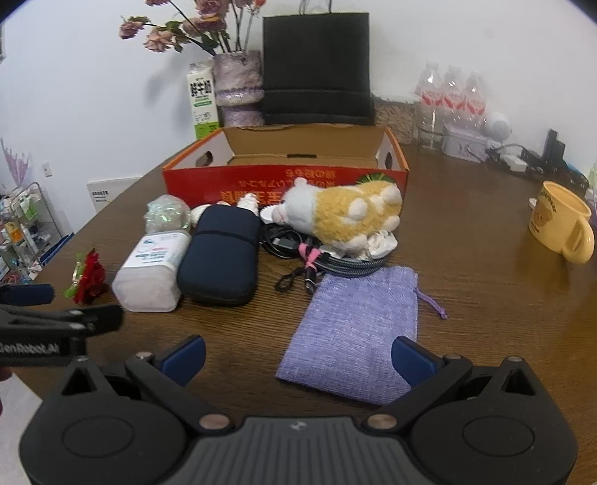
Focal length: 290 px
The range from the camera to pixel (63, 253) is 35.2 centimetres.
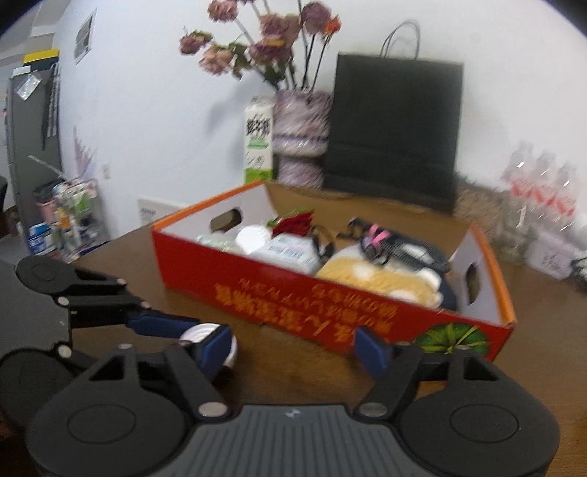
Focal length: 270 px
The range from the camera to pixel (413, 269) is 23.3 centimetres.
